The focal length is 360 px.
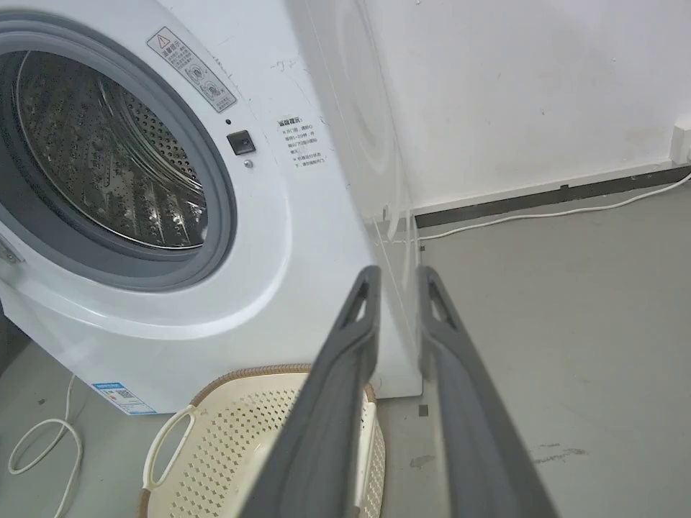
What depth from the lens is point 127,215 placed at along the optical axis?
2.126ft

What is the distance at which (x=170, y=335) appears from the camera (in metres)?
0.566

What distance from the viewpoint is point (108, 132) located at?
63.4cm

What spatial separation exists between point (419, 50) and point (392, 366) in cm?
63.6

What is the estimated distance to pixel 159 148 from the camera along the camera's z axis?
601mm

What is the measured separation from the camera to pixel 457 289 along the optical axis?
76.7cm

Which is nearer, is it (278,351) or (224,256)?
(224,256)

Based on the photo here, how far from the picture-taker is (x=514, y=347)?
0.611 meters

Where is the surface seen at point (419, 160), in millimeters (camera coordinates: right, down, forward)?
(183, -247, 857)

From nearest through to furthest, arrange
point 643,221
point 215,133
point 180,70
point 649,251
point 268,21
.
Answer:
point 268,21 → point 180,70 → point 215,133 → point 649,251 → point 643,221

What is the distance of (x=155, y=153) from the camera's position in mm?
605

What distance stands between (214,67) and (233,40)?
44mm

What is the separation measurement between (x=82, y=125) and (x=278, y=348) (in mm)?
503

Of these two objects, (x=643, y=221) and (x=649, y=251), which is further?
(x=643, y=221)

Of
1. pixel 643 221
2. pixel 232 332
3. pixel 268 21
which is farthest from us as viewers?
pixel 643 221

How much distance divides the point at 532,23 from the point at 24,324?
3.450ft

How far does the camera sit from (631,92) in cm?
68.6

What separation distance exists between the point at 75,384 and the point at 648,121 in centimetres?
151.1

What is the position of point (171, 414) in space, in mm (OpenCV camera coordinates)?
(-355, 318, 766)

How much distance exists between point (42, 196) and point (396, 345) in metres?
0.544

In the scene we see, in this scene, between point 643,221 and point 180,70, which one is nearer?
point 180,70

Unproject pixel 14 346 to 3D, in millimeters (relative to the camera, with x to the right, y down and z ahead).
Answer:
(-999, 265, 1148)

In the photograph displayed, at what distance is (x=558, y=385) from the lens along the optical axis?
0.532 metres
